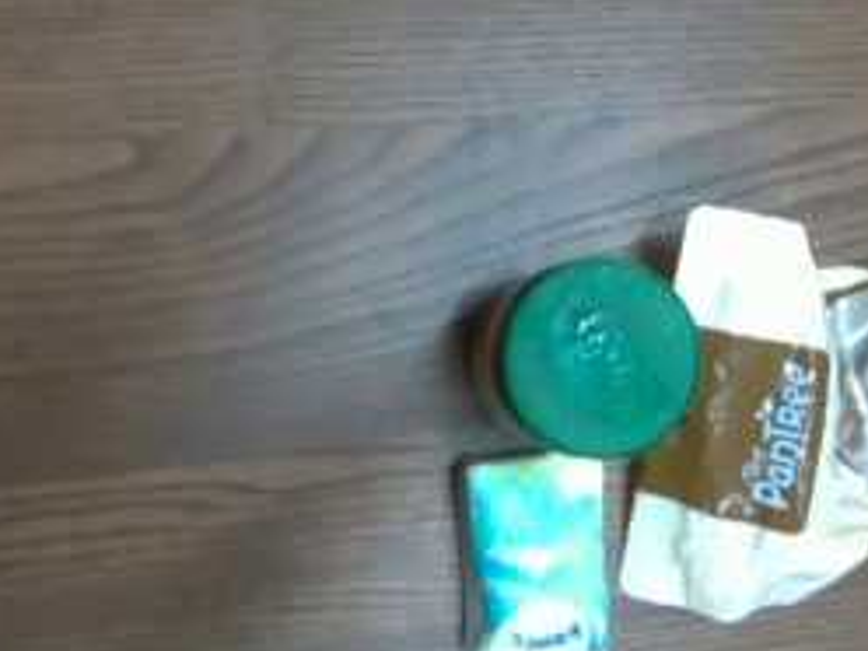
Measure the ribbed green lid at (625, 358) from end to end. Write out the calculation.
True span: about 6.6 cm
Opposite edges: (498, 358), (698, 358)
Span in the image = 698 - 498 = 200 px
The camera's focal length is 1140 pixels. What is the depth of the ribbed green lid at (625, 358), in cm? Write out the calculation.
Depth = focal length * true span / span in the image = 1140 * 6.6 / 200 = 37.6 cm
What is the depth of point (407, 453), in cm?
43.7
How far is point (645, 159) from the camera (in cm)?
46.9
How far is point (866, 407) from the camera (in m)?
0.449
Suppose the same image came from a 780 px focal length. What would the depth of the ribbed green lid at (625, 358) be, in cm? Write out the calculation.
Depth = focal length * true span / span in the image = 780 * 6.6 / 200 = 25.7 cm
